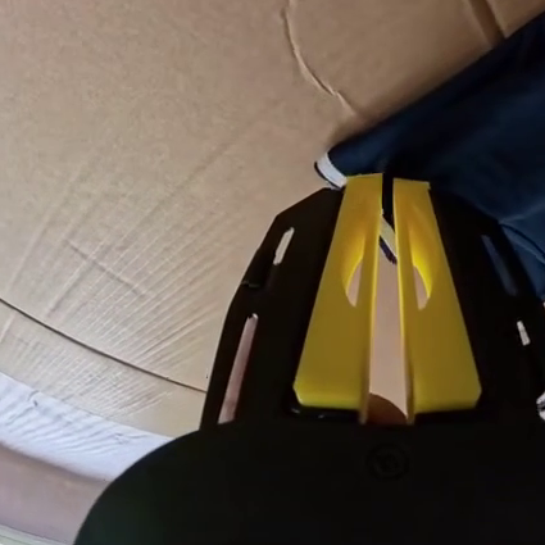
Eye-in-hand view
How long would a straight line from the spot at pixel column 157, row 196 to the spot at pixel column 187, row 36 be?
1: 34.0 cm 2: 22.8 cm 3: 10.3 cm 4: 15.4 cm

3

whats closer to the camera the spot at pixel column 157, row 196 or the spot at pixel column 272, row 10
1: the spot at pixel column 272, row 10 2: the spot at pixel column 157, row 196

1

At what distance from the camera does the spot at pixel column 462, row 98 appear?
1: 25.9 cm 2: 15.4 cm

2

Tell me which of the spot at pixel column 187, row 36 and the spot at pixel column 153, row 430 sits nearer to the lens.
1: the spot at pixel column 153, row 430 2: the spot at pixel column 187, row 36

2

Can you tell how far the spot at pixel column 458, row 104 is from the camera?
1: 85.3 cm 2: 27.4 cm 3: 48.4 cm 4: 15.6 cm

4

